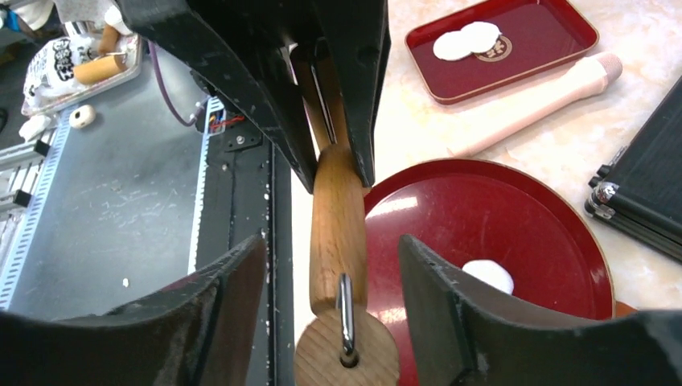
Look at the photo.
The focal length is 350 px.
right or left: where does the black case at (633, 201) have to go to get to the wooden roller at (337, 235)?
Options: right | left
left

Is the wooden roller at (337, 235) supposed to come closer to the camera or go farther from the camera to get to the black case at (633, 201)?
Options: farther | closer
farther

